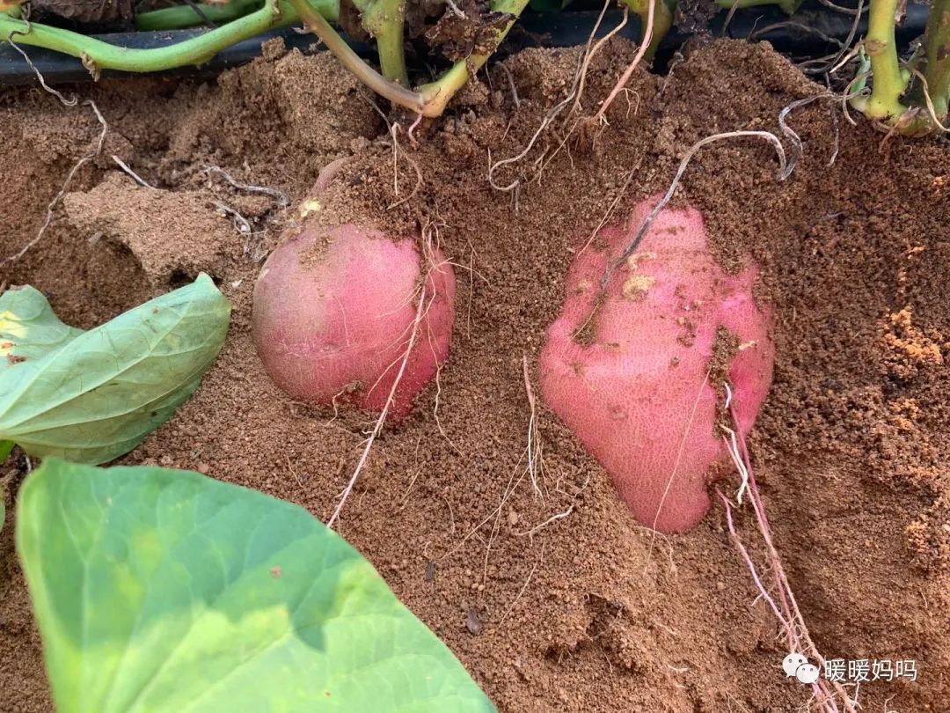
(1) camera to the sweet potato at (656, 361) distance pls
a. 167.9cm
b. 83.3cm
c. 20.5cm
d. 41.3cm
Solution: d.
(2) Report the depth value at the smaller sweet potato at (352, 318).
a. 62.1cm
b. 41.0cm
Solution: b.
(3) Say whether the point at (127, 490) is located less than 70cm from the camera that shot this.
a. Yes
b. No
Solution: a.
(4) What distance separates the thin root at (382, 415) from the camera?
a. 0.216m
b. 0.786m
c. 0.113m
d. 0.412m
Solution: d.
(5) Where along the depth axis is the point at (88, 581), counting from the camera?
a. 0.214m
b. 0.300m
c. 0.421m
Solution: b.
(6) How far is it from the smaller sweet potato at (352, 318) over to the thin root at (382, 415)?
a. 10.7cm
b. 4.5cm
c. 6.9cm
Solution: b.
